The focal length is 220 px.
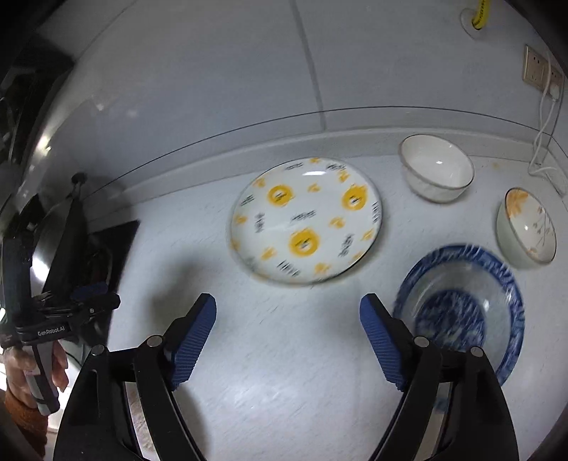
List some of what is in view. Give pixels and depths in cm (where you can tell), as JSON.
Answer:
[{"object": "plain white bowl", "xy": [436, 168], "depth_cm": 26.2}, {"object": "wall socket", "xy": [535, 69]}, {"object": "blue-patterned bowl", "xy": [461, 312], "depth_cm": 15.6}, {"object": "wok", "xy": [53, 227]}]

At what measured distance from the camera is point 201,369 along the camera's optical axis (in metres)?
0.203

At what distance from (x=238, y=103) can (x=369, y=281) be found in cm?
30.5

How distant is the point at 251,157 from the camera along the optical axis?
1.154 feet

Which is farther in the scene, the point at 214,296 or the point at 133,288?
the point at 133,288

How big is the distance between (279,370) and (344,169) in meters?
0.264

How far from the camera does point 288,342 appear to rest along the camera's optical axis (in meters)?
0.200

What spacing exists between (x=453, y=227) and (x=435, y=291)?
0.094 metres

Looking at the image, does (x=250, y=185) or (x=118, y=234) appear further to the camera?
(x=118, y=234)

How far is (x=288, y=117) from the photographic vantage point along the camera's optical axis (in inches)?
11.84

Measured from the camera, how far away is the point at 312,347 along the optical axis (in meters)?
0.191

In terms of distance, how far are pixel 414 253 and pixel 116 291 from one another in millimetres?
476

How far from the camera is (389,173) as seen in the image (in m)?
0.279

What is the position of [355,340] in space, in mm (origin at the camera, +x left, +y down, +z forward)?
(-69, 99, 184)

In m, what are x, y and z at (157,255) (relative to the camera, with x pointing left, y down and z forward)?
(0.213, 0.031, 0.322)

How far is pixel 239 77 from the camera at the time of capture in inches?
9.63

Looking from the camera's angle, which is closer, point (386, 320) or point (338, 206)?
point (386, 320)

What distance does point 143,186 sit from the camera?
0.418m
